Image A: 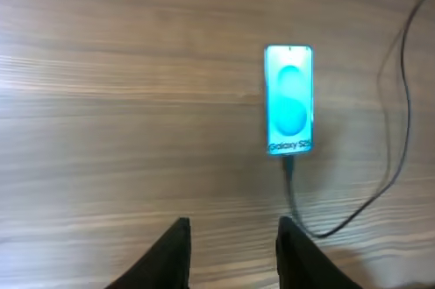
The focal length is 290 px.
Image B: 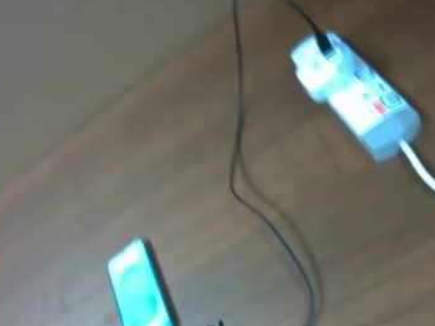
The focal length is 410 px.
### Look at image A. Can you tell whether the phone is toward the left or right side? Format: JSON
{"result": "right"}

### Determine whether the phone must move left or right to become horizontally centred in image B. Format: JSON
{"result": "right"}

